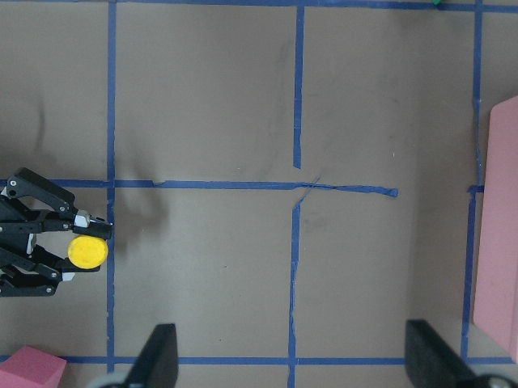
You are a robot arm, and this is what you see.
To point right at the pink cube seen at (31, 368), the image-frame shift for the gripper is down.
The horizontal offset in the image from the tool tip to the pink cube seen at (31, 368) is 29.8 centimeters to the left.
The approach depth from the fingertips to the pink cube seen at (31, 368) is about 27.9 centimeters.
